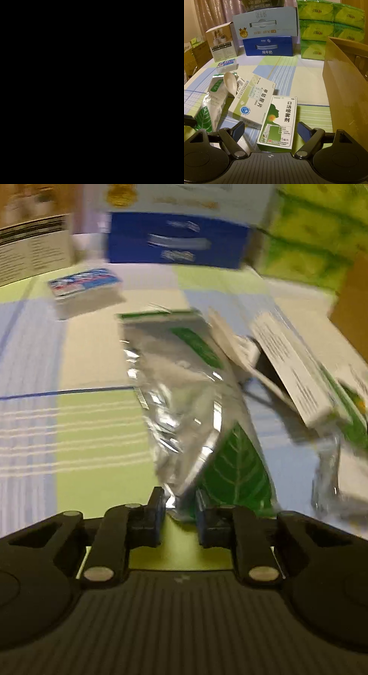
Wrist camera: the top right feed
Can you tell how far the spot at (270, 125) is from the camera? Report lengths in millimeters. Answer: Roughly 175 mm.
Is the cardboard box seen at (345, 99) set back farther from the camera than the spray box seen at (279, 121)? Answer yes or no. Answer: no
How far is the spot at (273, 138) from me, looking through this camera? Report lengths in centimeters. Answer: About 15.6 cm from the camera.
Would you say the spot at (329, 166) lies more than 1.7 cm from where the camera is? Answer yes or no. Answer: yes
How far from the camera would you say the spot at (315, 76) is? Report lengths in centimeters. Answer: About 32.1 cm.
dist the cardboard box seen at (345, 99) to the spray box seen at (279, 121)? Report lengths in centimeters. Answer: Estimated: 11.7 cm.
